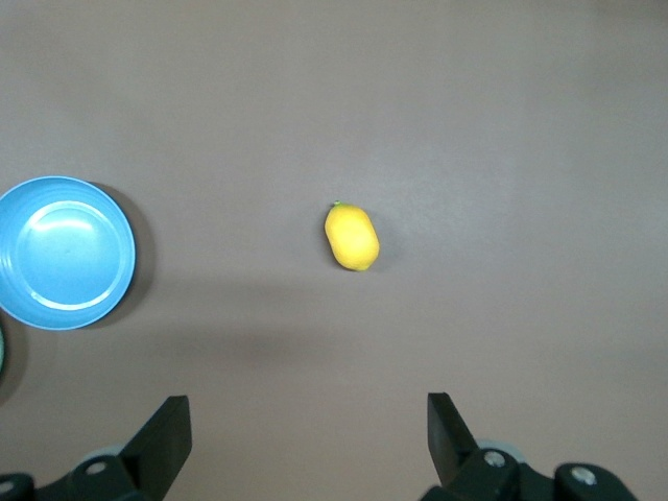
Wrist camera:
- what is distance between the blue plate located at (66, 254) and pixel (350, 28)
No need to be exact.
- About 48 centimetres apart.
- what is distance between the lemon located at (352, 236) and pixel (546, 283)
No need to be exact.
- About 28 centimetres apart.
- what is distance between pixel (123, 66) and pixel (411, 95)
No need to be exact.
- About 39 centimetres apart.
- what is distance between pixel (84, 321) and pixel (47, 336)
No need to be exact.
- About 7 centimetres apart.
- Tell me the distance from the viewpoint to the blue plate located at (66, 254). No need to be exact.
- Roughly 53 centimetres from the viewpoint.
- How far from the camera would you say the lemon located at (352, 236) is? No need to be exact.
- Estimated at 49 centimetres.
